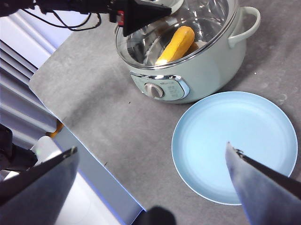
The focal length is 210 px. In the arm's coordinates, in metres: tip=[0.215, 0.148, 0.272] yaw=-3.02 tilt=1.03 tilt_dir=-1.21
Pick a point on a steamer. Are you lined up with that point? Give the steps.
Steamer: pixel (202, 75)
Spot straight below the gripper: (213, 218)
Gap right in the image ~ 0.026 m (as if seen from straight overhead; perspective puts the point's pixel left of the landing spot)
Gap up in the image ~ 0.207 m
Image right, in the arm's axes = (cos(yaw), sin(yaw)) = (cos(-3.02), sin(-3.02)) = (-0.993, -0.121)
Image up, in the arm's axes = (-sin(yaw), cos(yaw)) = (0.121, -0.993)
Move = gap right * image right + gap up * image up = 0.026 * (-0.993, -0.121) + 0.207 * (0.121, -0.993) = (-0.001, -0.209) m
Target = tip + move = (0.215, 0.148) + (-0.001, -0.209) = (0.214, -0.061) m
Length of the move = sqrt((-0.001)**2 + (-0.209)**2) = 0.209 m
Lined up (within 0.02 m)? 0.209 >= 0.02, so no
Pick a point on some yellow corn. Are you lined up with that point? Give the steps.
Yellow corn: pixel (176, 45)
Spot straight below the gripper: (213, 218)
Gap right in the image ~ -0.014 m
Gap up in the image ~ 0.310 m
Image right, in the arm's axes = (cos(yaw), sin(yaw)) = (cos(-3.02), sin(-3.02)) = (-0.993, -0.121)
Image up, in the arm's axes = (-sin(yaw), cos(yaw)) = (0.121, -0.993)
Move = gap right * image right + gap up * image up = -0.014 * (-0.993, -0.121) + 0.310 * (0.121, -0.993) = (0.051, -0.306) m
Target = tip + move = (0.215, 0.148) + (0.051, -0.306) = (0.266, -0.158) m
Length of the move = sqrt(0.051**2 + (-0.306)**2) = 0.310 m
Lined up (within 0.02 m)? 0.310 >= 0.02, so no
